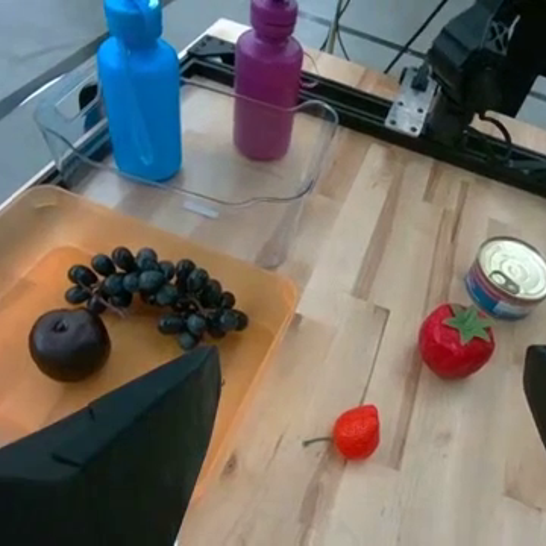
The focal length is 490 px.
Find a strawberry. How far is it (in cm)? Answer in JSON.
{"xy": [457, 346], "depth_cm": 41.9}
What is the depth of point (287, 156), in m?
0.621
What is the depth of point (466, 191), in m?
0.648
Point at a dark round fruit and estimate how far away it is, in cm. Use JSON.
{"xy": [70, 343], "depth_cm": 35.9}
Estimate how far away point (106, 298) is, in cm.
42.0
